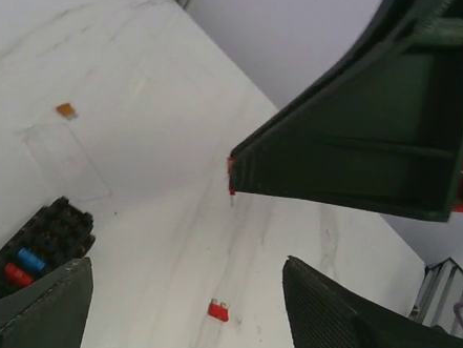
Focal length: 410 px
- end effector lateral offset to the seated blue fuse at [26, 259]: 10.0 cm left
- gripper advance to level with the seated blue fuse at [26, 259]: 7.0 cm
